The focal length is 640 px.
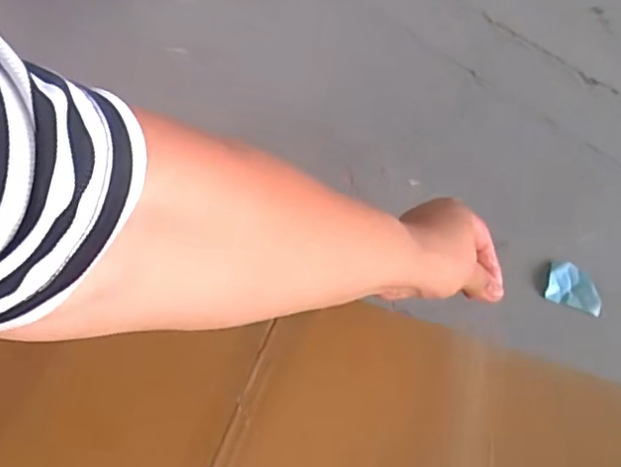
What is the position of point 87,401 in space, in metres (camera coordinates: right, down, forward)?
(-0.175, 0.132, 0.503)

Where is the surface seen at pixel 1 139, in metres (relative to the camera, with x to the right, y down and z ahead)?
(-0.102, -0.031, 0.211)

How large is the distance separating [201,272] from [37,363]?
0.882 feet

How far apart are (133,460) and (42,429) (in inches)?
2.95

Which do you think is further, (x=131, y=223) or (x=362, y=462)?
(x=362, y=462)

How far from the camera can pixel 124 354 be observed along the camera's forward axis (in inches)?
19.81

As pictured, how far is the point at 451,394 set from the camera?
1.718 feet

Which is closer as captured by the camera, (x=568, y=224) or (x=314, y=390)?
(x=314, y=390)

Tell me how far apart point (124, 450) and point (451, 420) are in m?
0.27

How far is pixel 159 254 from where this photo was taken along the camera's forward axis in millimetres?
278

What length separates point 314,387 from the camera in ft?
1.78

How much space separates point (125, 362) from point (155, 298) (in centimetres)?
23.7

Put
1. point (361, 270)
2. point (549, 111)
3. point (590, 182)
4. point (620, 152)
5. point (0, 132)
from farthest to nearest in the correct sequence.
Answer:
point (549, 111) > point (620, 152) > point (590, 182) > point (361, 270) > point (0, 132)

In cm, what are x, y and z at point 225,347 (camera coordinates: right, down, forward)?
(-6.7, 9.1, 50.9)

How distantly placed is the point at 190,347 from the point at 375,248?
0.626 ft

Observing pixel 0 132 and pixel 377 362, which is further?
pixel 377 362

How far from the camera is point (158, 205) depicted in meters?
0.27

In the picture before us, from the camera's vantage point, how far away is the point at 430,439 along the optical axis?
53.0cm

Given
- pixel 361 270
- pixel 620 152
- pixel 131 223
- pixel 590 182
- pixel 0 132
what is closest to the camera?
pixel 0 132

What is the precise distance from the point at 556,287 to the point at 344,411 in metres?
0.83

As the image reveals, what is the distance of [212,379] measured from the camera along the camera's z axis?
0.52 meters

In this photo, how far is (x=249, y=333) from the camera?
506mm

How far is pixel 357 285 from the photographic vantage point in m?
0.41
